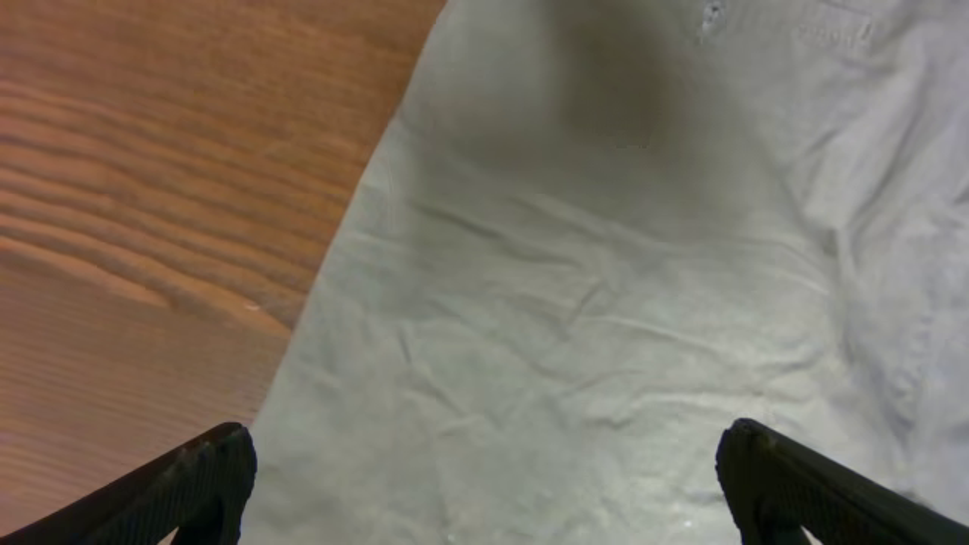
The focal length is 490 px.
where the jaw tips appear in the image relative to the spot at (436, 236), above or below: Below.
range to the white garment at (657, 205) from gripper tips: 17.2 centimeters.
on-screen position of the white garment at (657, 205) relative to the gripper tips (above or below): Above.
